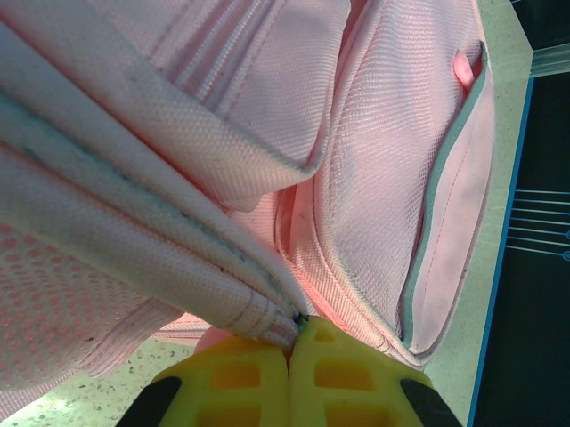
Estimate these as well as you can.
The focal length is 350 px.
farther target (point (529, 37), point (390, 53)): Point (529, 37)
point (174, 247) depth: 2.8 inches
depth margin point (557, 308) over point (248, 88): 19.7 inches
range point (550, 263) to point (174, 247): 29.0 inches
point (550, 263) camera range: 24.0 inches
